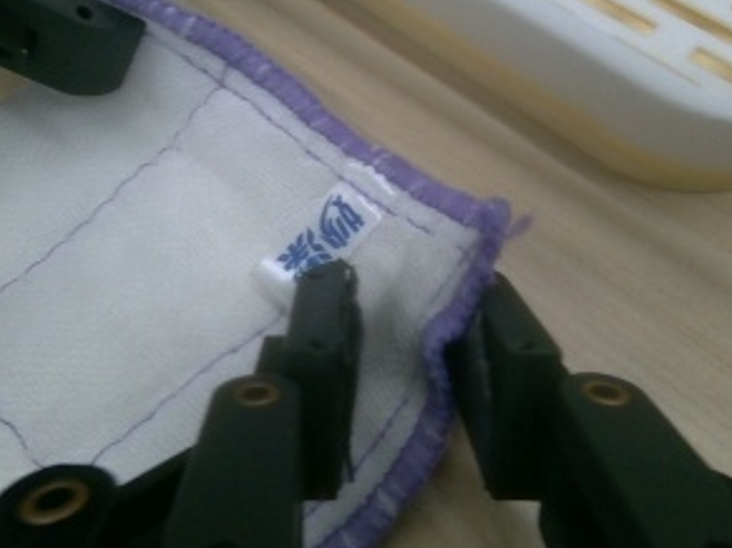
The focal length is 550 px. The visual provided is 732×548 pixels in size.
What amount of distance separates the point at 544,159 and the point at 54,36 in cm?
11.2

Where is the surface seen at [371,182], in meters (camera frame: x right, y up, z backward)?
(0.001, 0.017, -0.100)

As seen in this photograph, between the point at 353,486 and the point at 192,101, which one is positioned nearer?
the point at 353,486

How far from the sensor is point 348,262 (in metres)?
0.094

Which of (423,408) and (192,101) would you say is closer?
(423,408)

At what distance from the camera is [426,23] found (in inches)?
5.20

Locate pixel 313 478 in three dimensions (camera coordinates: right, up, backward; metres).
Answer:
(-0.007, -0.027, -0.073)

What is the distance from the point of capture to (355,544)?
0.263 feet

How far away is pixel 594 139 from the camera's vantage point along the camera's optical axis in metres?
0.121

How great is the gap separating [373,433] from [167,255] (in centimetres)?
5.0

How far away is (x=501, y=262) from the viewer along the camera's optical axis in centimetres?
11.9

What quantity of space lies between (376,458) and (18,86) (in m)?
0.138

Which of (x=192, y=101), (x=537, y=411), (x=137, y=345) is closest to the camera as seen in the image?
(x=537, y=411)

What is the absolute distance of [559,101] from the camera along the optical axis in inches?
4.75

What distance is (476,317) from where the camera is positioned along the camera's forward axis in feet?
0.266

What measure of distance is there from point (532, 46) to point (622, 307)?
0.058 m

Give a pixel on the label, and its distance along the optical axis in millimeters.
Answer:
(323,252), 96 millimeters

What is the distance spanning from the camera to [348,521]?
8.1cm
